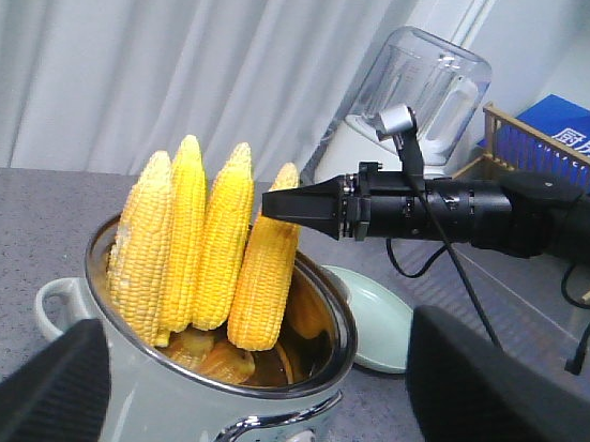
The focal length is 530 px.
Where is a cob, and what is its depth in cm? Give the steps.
Pixel: (258, 308)
Edge pixels: (238, 277), (288, 290)
Apparent span = sqrt((288 - 238)**2 + (290 - 277)**2) = 52 px
Real span ~ 4.9 cm
Distance from the camera = focal length * real span / apparent span = 530 * 4.9 / 52 = 49.9 cm
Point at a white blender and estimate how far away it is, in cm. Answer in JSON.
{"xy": [424, 73], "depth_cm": 97.4}
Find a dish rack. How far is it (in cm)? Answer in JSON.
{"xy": [515, 146], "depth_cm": 130.1}
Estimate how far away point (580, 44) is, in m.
1.429
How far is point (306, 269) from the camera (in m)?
0.532
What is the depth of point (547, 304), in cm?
107.0
